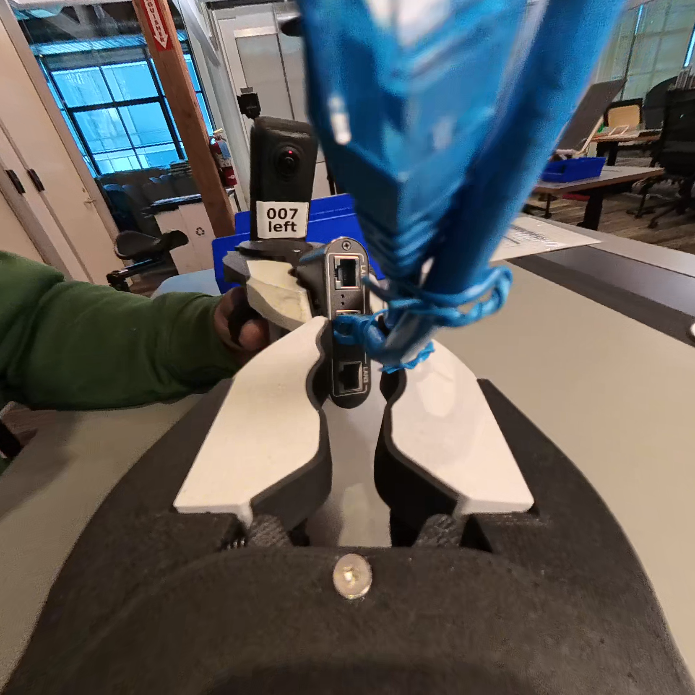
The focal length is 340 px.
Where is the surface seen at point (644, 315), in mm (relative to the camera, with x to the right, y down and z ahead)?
(294, -32, 320)

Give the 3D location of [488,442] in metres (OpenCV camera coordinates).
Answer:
(0.032, 0.021, 0.075)

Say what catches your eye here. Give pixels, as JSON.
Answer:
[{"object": "blue cord", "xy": [397, 331]}]

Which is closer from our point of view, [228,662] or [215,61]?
[228,662]

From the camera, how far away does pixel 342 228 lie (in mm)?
448

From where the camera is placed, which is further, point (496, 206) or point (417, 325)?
point (417, 325)

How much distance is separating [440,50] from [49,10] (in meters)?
5.51

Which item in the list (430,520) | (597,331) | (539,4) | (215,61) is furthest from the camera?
(215,61)

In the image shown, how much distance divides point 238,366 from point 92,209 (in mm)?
4239

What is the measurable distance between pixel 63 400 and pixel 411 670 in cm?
39.5

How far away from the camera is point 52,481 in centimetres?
26.2

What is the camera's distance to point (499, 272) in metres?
0.07

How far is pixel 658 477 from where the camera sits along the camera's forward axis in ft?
0.61

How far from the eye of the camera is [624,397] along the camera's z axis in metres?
0.24

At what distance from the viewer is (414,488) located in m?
0.07

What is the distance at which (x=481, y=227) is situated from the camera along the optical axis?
0.05m

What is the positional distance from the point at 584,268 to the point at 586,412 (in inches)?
11.43

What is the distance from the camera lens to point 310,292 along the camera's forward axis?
16.3 cm
